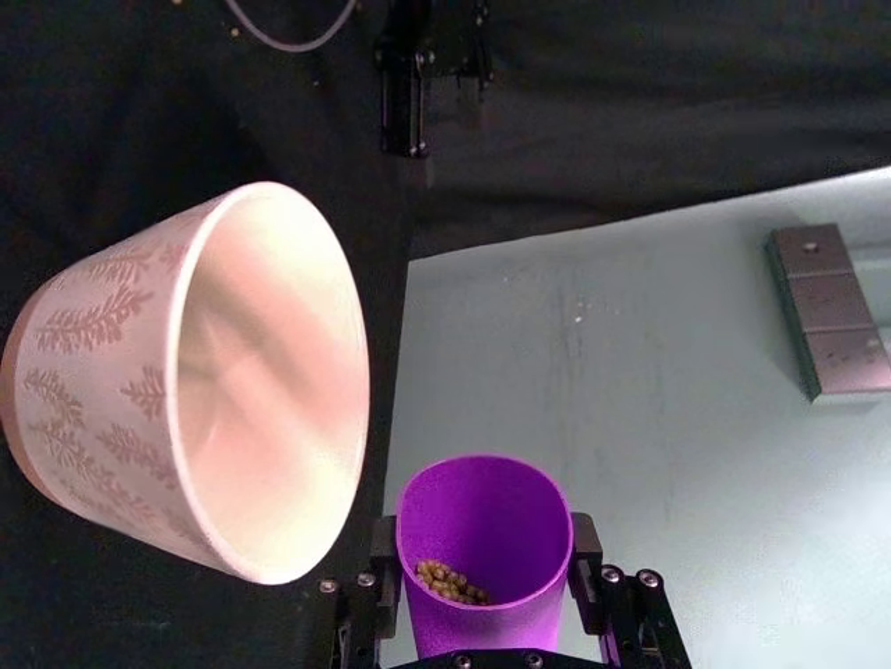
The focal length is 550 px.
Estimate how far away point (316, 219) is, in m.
0.215
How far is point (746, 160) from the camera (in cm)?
81.1
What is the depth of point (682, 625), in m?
0.634
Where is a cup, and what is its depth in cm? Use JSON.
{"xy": [196, 370], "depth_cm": 24.0}
